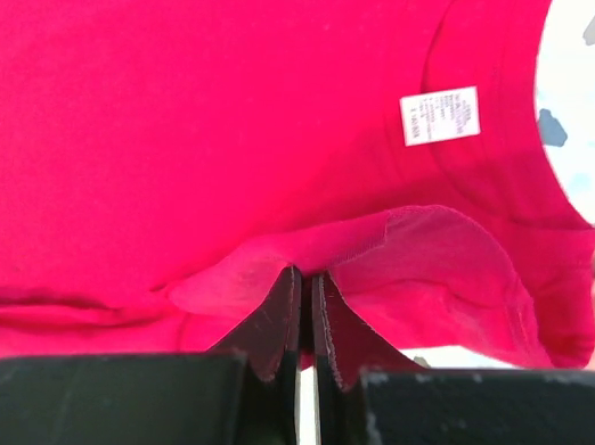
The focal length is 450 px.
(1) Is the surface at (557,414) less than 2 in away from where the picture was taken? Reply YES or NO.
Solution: YES
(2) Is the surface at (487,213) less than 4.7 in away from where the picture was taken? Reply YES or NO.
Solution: NO
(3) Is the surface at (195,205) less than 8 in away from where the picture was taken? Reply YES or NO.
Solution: NO
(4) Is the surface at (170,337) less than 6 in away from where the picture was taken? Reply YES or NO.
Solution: NO
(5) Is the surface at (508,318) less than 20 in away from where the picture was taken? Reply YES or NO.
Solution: YES
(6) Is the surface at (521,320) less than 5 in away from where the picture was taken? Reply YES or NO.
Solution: NO
